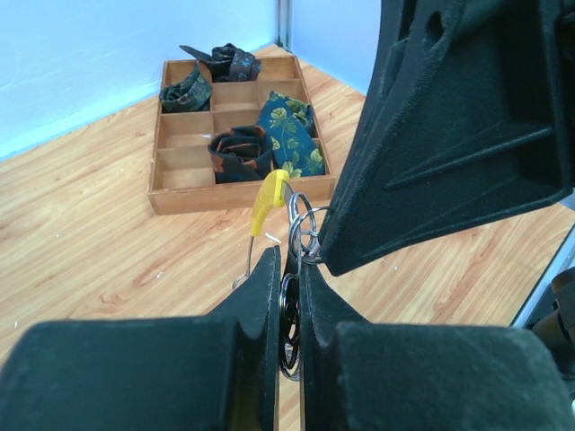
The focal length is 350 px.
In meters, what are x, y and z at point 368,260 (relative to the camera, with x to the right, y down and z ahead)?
(0.027, 0.015, 0.124)

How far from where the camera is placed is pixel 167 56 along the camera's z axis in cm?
68.8

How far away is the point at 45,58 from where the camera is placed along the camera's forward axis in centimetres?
54.6

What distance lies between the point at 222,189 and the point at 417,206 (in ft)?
1.301

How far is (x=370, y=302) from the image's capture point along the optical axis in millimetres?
440

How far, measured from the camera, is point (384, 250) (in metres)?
0.122

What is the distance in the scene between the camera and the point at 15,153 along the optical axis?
0.575m

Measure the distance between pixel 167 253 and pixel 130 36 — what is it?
0.415 metres

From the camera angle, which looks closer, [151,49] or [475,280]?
[475,280]

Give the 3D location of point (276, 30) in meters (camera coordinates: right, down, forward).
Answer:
(-0.041, -0.459, 0.847)

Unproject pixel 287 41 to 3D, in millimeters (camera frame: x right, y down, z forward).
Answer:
(-15, -436, 860)

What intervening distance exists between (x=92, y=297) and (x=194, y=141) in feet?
0.982

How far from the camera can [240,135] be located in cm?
51.9

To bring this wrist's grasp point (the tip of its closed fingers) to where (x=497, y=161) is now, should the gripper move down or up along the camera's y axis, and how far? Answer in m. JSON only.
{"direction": "up", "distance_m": 0.036}

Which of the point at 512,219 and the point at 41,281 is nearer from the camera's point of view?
the point at 41,281

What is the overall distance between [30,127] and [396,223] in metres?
0.688

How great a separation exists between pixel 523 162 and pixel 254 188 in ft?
1.336

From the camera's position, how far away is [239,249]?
480 mm

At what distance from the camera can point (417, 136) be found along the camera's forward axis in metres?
0.103

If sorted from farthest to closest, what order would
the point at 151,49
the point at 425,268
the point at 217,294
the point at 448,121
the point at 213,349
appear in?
the point at 151,49, the point at 425,268, the point at 217,294, the point at 448,121, the point at 213,349

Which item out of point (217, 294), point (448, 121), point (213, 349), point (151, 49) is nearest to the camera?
point (213, 349)

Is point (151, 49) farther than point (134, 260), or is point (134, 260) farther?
point (151, 49)

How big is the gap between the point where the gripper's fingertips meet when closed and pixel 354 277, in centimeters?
32.7

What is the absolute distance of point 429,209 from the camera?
0.116m

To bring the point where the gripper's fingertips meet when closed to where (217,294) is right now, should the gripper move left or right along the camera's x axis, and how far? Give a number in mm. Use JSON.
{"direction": "left", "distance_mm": 93}

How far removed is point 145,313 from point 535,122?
0.428 m

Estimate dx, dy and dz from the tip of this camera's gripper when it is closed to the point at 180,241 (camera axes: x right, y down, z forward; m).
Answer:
(-0.155, 0.014, 0.334)
